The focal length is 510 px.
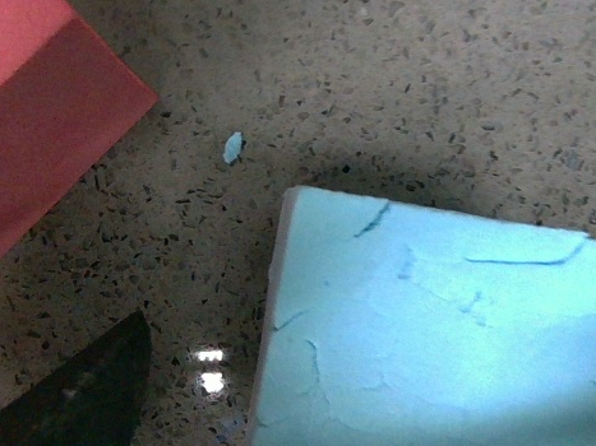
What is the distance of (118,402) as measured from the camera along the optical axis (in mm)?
86

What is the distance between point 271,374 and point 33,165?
0.208 feet

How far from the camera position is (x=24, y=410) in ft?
0.233

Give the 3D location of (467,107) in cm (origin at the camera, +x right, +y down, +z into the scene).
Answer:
(4.5, -3.1, 13.5)

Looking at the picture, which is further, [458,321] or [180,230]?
[180,230]

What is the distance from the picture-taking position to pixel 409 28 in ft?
0.438

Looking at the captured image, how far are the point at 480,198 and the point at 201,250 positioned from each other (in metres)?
0.075

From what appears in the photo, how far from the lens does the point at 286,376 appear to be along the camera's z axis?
3.01 inches

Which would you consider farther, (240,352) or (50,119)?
(240,352)

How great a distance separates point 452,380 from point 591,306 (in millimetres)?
25

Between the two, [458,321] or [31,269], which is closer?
[458,321]

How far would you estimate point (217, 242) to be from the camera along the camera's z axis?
0.431 ft

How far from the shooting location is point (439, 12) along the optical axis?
0.440 feet

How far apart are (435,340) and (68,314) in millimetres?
95

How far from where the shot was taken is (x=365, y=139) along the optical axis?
13.3 cm

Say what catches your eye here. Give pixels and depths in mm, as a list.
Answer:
- light sky-blue foam cube (440, 375): 77 mm
- grey speckled tabletop (479, 82): 135 mm

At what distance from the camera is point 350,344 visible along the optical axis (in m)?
0.077

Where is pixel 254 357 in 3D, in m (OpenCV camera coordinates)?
(-0.011, 0.035, 0.132)
